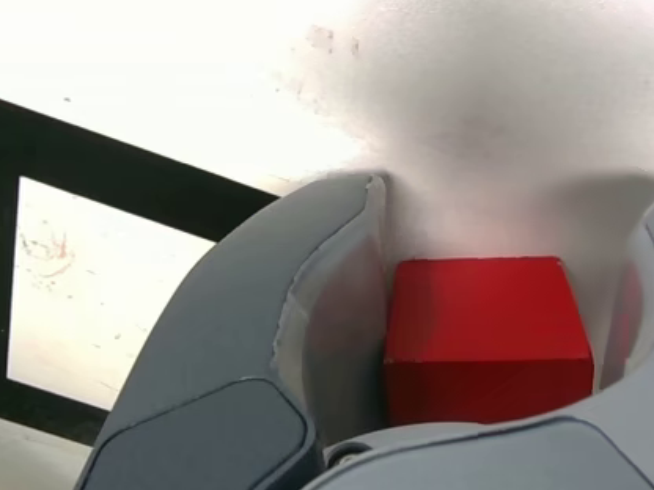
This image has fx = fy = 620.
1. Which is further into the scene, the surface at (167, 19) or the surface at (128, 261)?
surface at (128, 261)
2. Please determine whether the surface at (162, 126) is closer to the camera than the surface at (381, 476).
No.
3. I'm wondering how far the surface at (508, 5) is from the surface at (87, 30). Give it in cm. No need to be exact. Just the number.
9
